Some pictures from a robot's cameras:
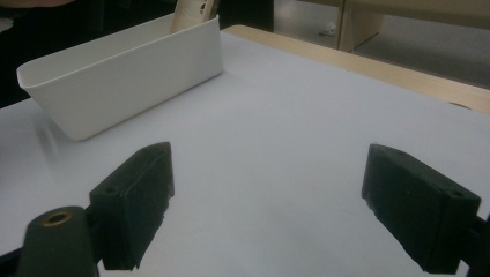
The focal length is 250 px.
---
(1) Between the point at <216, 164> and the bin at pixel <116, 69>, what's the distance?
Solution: About 7.2 inches
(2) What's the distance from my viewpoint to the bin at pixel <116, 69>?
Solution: About 12.8 inches
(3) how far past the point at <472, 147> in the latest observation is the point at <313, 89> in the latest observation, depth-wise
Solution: About 4.4 inches
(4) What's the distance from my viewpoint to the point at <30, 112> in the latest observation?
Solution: About 16.6 inches
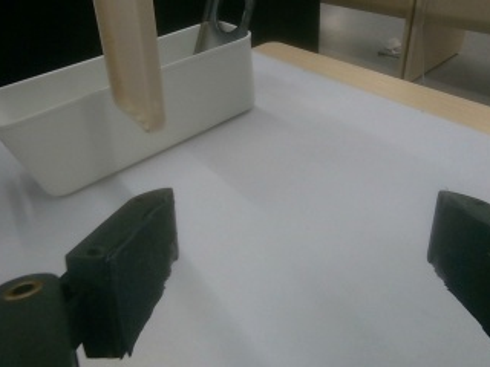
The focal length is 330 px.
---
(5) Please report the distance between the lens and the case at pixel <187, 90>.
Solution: About 14.6 inches
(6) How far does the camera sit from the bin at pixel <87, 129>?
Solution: About 13.2 inches
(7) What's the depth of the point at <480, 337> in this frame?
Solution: About 7.7 inches
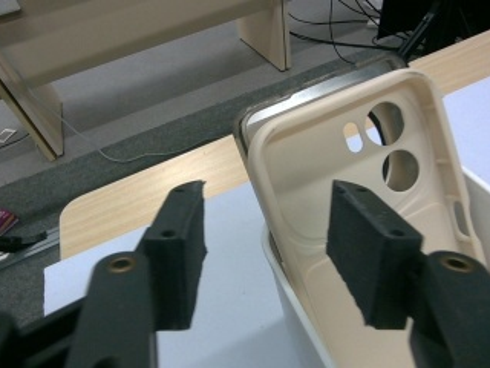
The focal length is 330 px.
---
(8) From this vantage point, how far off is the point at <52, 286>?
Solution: About 10.1 inches
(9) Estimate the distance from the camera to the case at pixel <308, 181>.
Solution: About 5.2 inches
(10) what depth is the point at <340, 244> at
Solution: About 3.6 inches
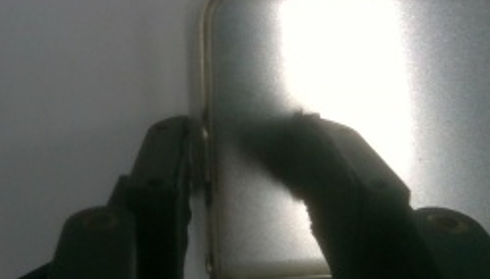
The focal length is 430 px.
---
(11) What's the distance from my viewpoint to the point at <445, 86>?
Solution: About 4.6 inches
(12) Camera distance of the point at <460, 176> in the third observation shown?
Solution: About 5.5 inches
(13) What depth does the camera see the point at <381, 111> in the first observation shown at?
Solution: About 12.8 inches
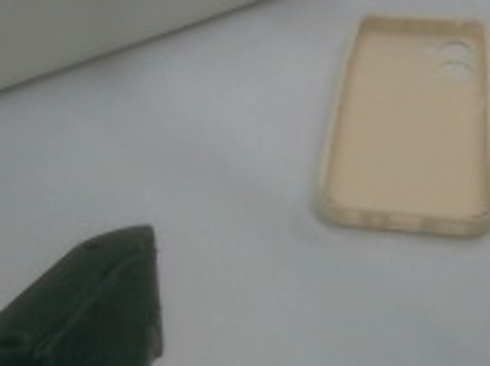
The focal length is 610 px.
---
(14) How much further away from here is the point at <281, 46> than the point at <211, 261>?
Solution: About 4.5 inches
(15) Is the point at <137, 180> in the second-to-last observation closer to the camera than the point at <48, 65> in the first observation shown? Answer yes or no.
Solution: Yes
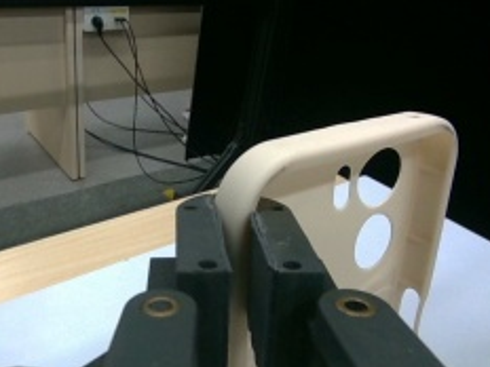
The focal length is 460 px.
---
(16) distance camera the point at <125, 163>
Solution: About 79.5 inches
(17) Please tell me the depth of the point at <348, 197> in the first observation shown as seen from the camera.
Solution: About 9.5 inches
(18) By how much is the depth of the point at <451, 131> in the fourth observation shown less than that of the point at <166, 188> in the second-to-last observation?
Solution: 6.9 inches
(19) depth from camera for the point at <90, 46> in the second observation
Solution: About 36.7 inches
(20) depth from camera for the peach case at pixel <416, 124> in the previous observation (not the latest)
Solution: About 12.1 inches
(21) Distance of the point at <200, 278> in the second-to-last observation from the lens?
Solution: About 10.0 inches
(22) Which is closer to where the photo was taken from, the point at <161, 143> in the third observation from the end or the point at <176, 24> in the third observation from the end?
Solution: The point at <161, 143> in the third observation from the end
